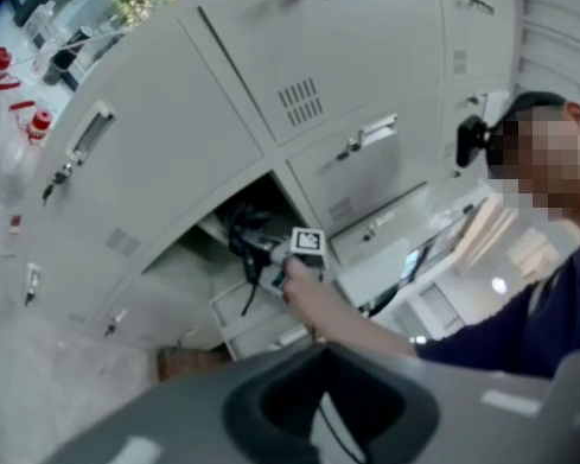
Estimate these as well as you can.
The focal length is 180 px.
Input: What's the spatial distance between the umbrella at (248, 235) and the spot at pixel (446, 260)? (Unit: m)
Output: Roughly 5.913 m.
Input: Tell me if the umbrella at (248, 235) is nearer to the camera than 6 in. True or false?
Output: false
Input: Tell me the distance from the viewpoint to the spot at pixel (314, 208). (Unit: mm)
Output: Estimated at 444 mm.
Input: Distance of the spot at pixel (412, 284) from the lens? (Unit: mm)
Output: It's about 4270 mm away.
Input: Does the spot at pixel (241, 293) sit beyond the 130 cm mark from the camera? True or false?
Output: false
